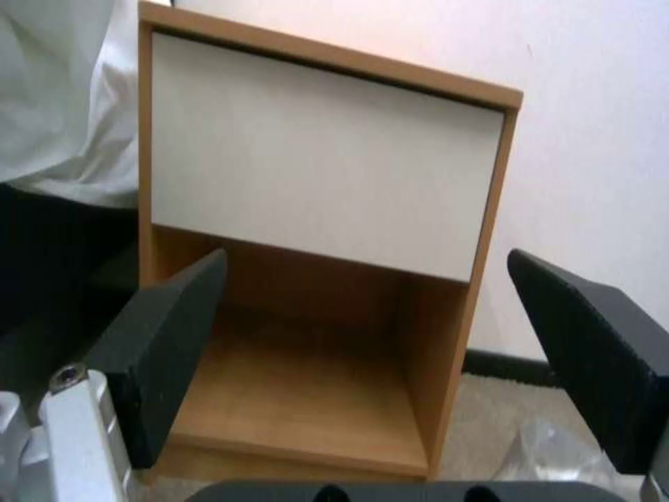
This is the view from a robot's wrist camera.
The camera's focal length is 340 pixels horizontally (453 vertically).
Input: Order point (309,204) and point (265,289) by distance to the camera: which is closest?
Output: Point (309,204).
Input: Between point (573,329) and point (526,138), what's the distance? Report lengths in inches. A rough figure will do. Spell it out.
Output: Twenty-seven inches.
Input: If I'm looking through this camera, how far away is point (526,138)? Report lengths in inches. A rough figure will do. Spell it out.
Output: Twenty-seven inches.
Input: Guess how far point (573,329) is from the lens. Report lengths in inches. A rough figure will do. Spell it out.
Output: Three inches.
